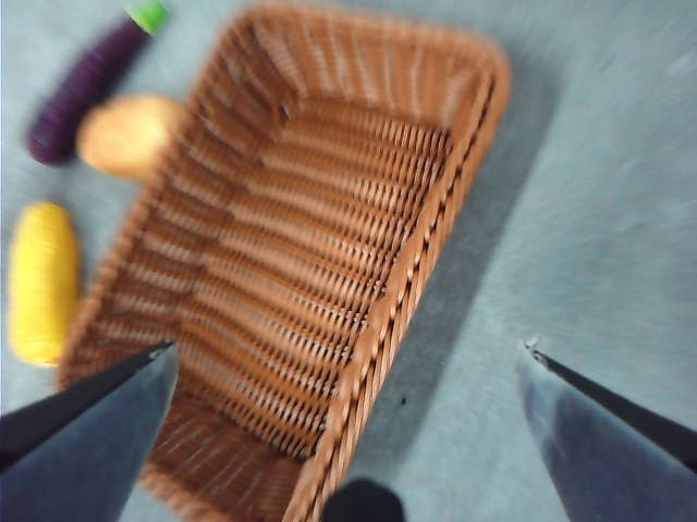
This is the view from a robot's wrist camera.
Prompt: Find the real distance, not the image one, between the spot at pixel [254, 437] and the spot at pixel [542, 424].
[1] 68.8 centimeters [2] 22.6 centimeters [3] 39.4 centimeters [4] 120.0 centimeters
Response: 2

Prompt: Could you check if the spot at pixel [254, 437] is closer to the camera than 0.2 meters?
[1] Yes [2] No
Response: 2

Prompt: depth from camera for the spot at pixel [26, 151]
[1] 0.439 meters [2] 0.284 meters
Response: 1

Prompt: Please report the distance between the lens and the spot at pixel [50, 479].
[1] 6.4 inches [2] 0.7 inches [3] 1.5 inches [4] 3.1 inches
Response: 4

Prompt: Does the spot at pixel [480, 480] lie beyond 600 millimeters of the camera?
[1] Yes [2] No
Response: 2

